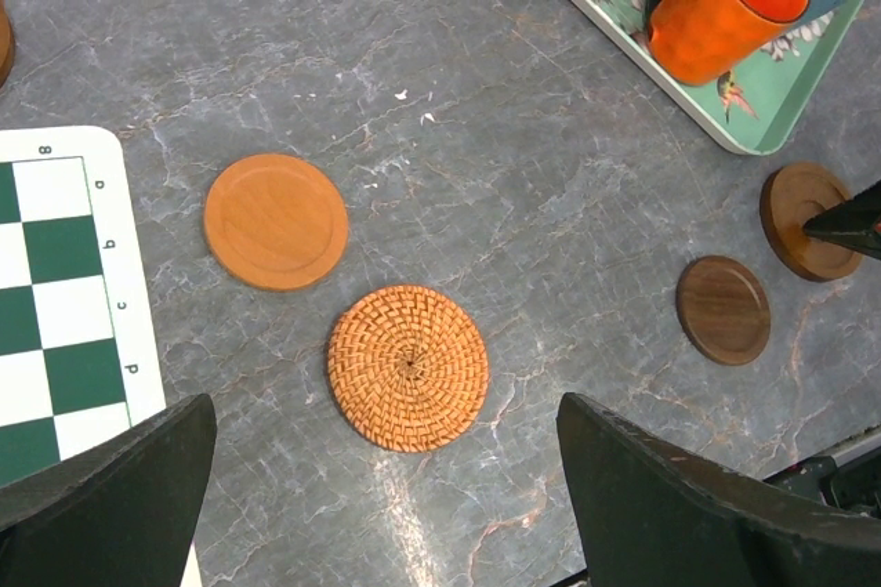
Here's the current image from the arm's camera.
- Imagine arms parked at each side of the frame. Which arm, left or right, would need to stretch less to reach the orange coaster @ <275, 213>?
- Left.
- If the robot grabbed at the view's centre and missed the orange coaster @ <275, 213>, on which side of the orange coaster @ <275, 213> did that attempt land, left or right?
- Right.
